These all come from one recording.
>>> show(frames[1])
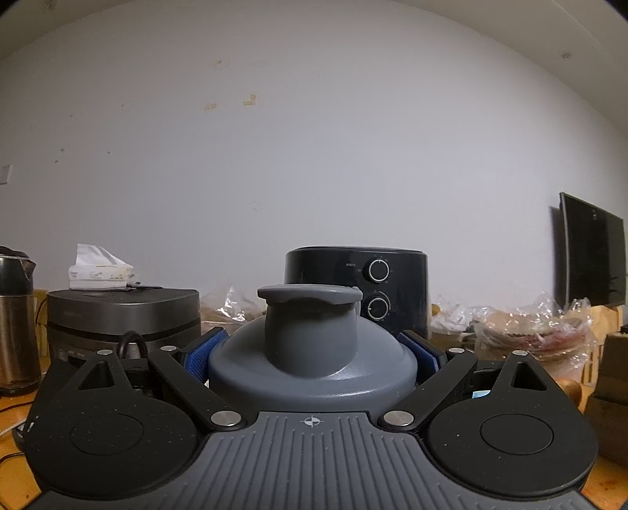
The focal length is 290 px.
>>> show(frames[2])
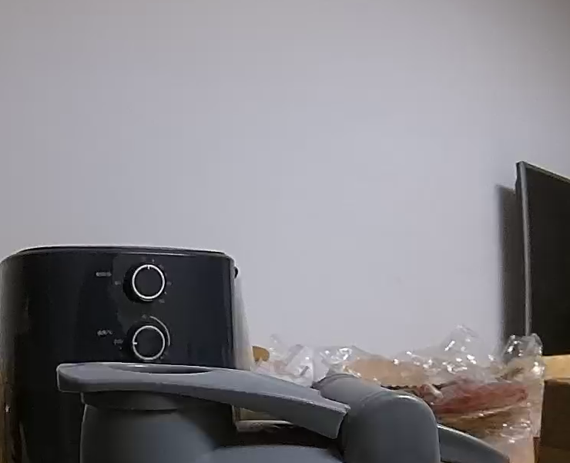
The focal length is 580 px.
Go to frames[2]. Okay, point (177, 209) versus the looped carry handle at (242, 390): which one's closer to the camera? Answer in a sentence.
When point (177, 209) and the looped carry handle at (242, 390) are compared by distance to the camera, the closer is the looped carry handle at (242, 390).
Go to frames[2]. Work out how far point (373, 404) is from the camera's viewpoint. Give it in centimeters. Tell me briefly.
Point (373, 404) sits 9.7 cm from the camera.
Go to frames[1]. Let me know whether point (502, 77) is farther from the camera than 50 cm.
Yes
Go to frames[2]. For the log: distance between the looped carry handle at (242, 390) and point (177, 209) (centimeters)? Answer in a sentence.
The Euclidean distance from the looped carry handle at (242, 390) to point (177, 209) measures 94.3 cm.
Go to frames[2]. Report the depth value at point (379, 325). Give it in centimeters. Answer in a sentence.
From the look of it, point (379, 325) is 122.4 cm from the camera.
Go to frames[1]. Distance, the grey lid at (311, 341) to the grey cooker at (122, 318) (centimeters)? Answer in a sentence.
Measured in 3D, the distance from the grey lid at (311, 341) to the grey cooker at (122, 318) is 33.6 cm.
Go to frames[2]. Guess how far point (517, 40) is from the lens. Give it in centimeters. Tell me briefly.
The camera sees point (517, 40) at a depth of 167.6 cm.
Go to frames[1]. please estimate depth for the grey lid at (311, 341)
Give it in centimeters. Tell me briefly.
The depth of the grey lid at (311, 341) is 8.4 cm.
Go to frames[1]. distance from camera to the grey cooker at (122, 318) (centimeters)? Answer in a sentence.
The range from the camera to the grey cooker at (122, 318) is 31.4 cm.
